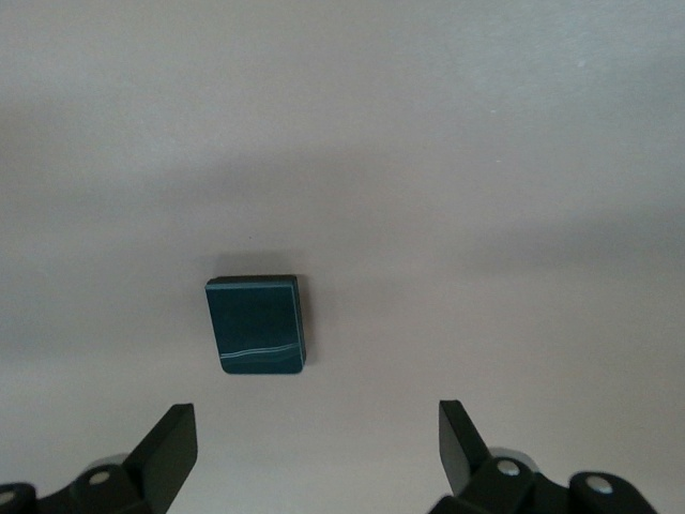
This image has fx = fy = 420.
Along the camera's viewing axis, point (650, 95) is 259 millimetres out.
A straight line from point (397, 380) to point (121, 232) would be 258 millimetres long.
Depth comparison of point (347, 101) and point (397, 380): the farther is point (397, 380).
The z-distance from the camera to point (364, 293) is 328 millimetres.
